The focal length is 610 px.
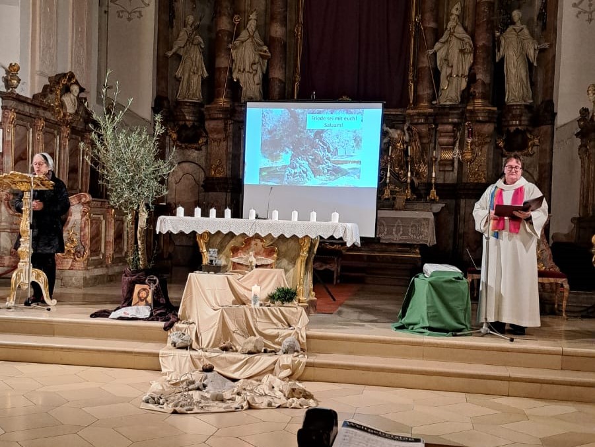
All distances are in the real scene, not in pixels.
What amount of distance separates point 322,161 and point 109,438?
5982mm

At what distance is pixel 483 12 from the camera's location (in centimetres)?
1095

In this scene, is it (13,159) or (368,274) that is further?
(368,274)

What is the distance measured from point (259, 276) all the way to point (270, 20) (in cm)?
740

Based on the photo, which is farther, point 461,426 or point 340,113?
point 340,113

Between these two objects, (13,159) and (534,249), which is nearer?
(534,249)

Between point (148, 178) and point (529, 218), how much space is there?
391 cm

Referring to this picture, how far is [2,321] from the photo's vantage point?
233 inches

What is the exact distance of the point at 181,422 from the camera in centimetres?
404

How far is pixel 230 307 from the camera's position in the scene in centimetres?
550

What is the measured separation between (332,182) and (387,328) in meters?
3.37

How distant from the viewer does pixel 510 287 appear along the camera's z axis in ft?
19.0

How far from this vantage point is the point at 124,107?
1159 centimetres

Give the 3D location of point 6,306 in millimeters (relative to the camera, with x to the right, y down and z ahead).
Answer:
(-3013, 857, 6297)

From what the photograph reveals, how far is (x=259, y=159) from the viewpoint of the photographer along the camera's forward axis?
9133 millimetres

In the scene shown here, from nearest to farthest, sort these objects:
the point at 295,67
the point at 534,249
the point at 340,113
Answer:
1. the point at 534,249
2. the point at 340,113
3. the point at 295,67

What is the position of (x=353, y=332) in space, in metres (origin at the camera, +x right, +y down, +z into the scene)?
(0.52, 1.01, 5.64)

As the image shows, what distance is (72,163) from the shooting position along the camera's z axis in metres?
9.97

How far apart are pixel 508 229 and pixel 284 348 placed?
2.42 m

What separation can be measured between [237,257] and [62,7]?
5823mm

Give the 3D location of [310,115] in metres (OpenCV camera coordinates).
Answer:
(0.19, -1.55, 8.77)

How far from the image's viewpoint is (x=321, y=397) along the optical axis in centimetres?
475

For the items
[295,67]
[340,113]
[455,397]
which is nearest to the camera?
[455,397]
